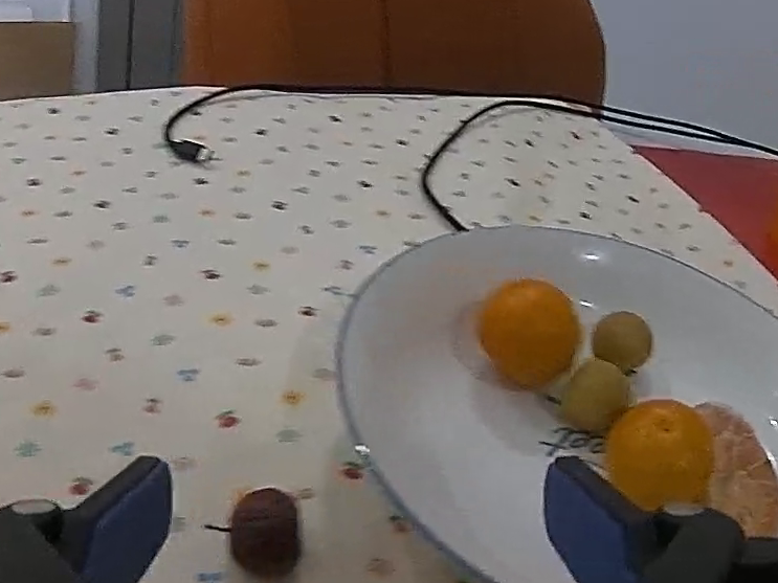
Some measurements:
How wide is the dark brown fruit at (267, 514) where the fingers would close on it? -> Approximately 1.9 cm.
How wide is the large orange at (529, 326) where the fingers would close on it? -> Approximately 3.6 cm.
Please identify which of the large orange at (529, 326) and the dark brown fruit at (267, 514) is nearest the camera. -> The dark brown fruit.
